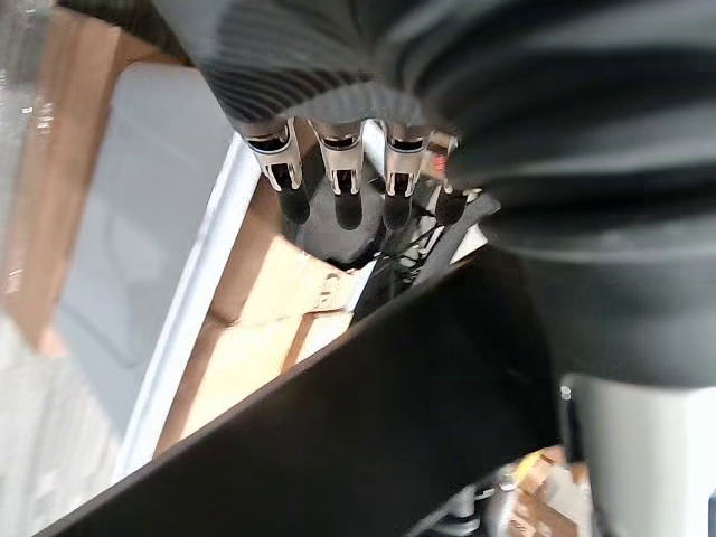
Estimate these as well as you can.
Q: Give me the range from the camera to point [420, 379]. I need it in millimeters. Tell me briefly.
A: The distance from the camera to point [420, 379] is 108 mm.
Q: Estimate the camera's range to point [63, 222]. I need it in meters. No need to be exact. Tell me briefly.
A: Point [63, 222] has a depth from the camera of 0.51 m.
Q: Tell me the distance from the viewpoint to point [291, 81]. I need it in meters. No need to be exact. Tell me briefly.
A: The z-distance from the camera to point [291, 81] is 0.08 m.
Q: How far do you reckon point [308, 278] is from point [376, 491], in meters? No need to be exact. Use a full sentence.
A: A straight line from point [308, 278] to point [376, 491] would be 0.45 m long.
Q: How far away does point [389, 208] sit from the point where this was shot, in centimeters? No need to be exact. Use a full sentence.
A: Seen from the camera, point [389, 208] lies at a depth of 16 cm.
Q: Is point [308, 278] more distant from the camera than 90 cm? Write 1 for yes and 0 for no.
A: 0
